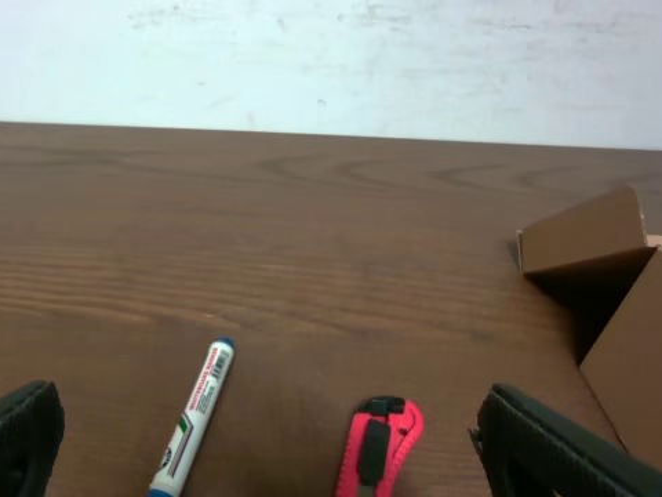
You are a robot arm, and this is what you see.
How far are the fingers' ends from the white marker? A rough figure will do.
=> The fingertips are 0.15 meters from the white marker.
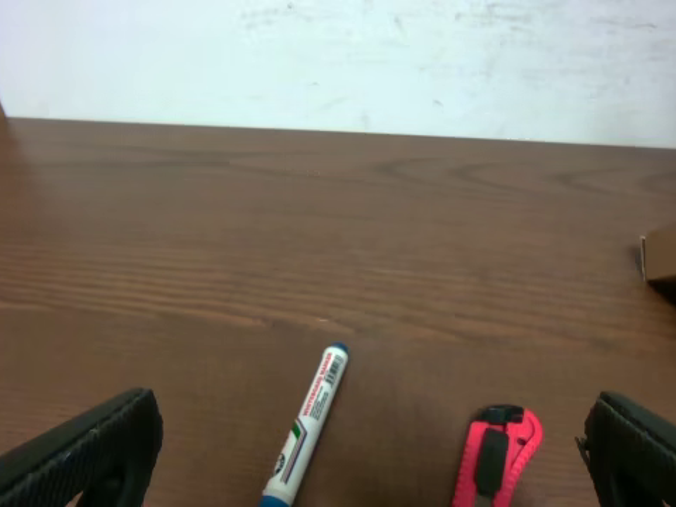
How far are the fingers' ends from the red utility knife? A rough figure will do.
=> The fingertips are 0.18 meters from the red utility knife.
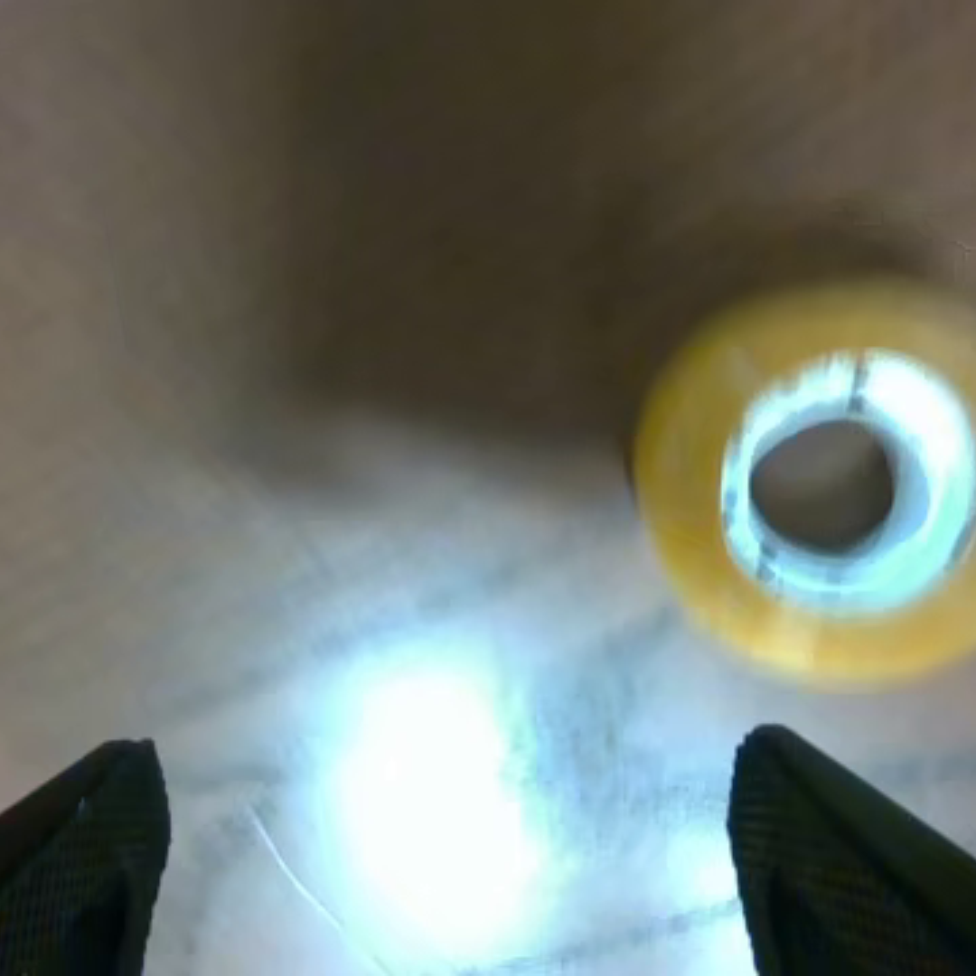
How far are the fingers' ends from the yellow tape roll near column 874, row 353? A rough figure will do.
=> The fingertips are 0.09 meters from the yellow tape roll.
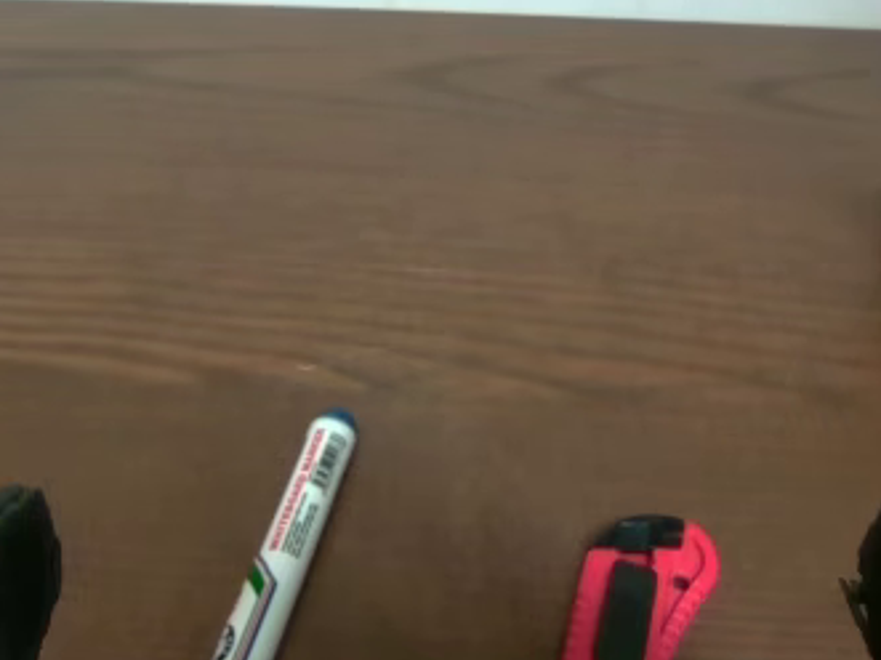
How far are the fingers' ends from the red utility knife? A rough figure will do.
=> The fingertips are 0.17 meters from the red utility knife.
